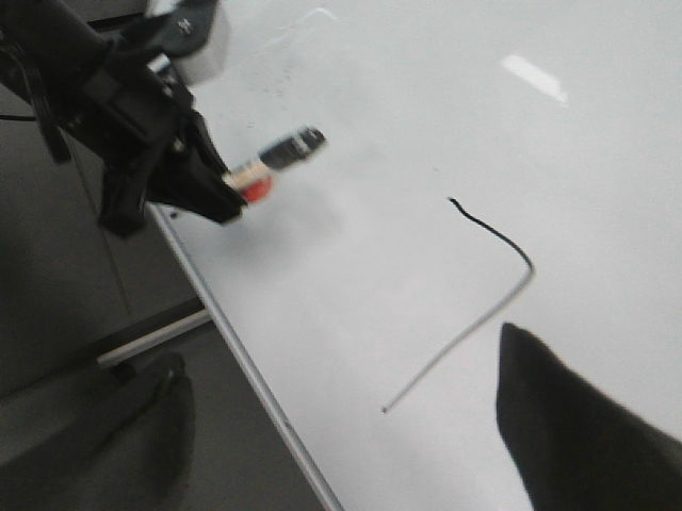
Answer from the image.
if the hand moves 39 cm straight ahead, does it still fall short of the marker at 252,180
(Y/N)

N.

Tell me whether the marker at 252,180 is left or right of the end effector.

left

